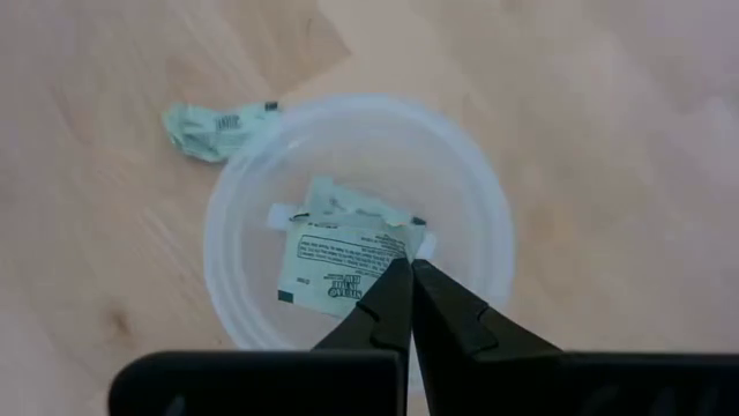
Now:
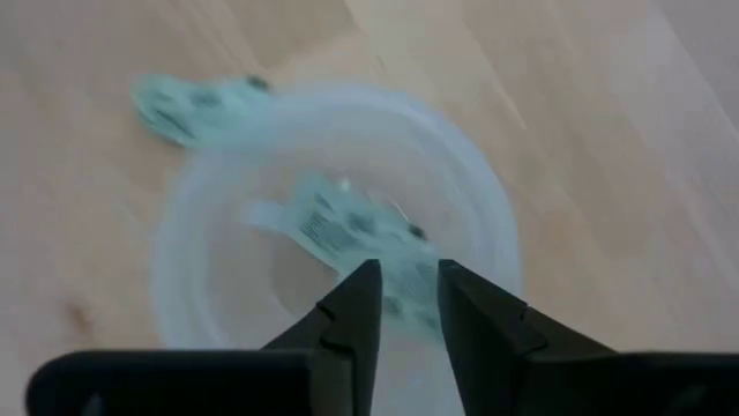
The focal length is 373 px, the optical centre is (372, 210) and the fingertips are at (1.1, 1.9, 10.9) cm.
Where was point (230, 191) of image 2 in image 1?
[252, 198]
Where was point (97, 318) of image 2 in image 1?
[135, 321]
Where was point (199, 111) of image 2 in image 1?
[222, 132]
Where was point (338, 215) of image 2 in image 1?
[350, 212]
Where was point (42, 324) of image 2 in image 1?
[84, 330]
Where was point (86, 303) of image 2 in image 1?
[124, 309]
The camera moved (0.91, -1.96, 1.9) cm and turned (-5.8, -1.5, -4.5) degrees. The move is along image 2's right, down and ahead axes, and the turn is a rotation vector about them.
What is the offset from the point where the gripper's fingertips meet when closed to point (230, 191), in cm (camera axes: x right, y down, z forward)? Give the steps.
Same point in image 1: (252, 198)
Lens distortion: small
Corrected for the turn = (252, 198) rotated by (5.8, 1.5, 4.5) degrees = (264, 151)
Shift in y = 151 − 191 = -40 px
Pixels from centre = 151 − 210 = -59 px
Depth = (focal length × move down − pixels from centre × move ahead) ÷ shift = (373 × (-1.96) − (-59) × 1.9) ÷ (-40) = (-731.08 − (-112.1)) ÷ (-40) = -618.98 ÷ (-40) = 15.5 cm
Right of the camera = (x − centre x) × depth ÷ focal length = (230 − 372) × 15.5 ÷ 373 = -5.9 cm
Down from the camera = (y − centre y) × depth ÷ focal length = (191 − 210) × 15.5 ÷ 373 = -0.8 cm
Offset = (right, down, depth) − fingertips = (-5.9, -0.8, 15.5) − (1.1, 1.9, 10.9) = (-7.0, -2.7, 4.6) cm
Between the fingers? no
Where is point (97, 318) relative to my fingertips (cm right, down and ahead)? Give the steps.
Same point in image 1: (135, 321)
Lens distortion: small
Corrected for the turn = (135, 321) rotated by (5.8, 1.5, 4.5) degrees = (147, 262)
Shift in y = 262 − 318 = -56 px
Pixels from centre = 262 − 210 = 52 px
Depth = (focal length × move down − pixels from centre × move ahead) ÷ shift = (373 × (-1.96) − 52 × 1.9) ÷ (-56) = (-731.08 − 98.8) ÷ (-56) = -829.88 ÷ (-56) = 14.8 cm
Right of the camera ≈ -11.1 cm
Down from the camera ≈ 4.3 cm
Offset = (right, down, depth) − fingertips = (-11.1, 4.3, 14.8) − (1.1, 1.9, 10.9) = (-12.2, 2.4, 3.9) cm
Between the fingers? no
